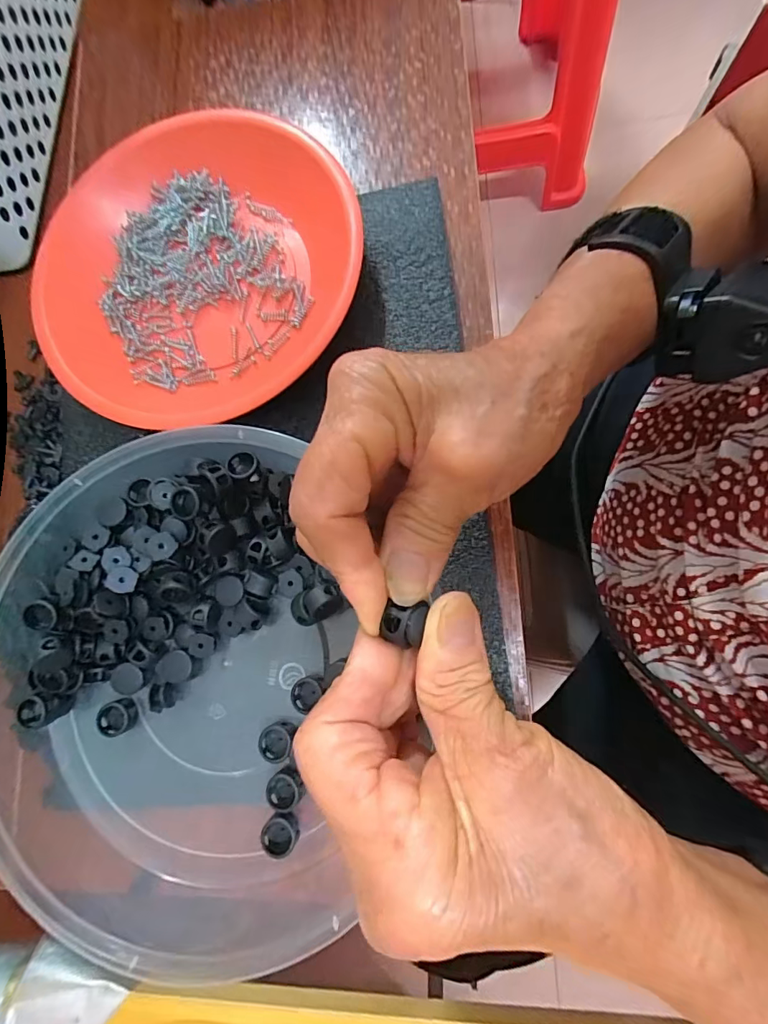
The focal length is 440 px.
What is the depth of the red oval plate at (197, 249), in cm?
26.5
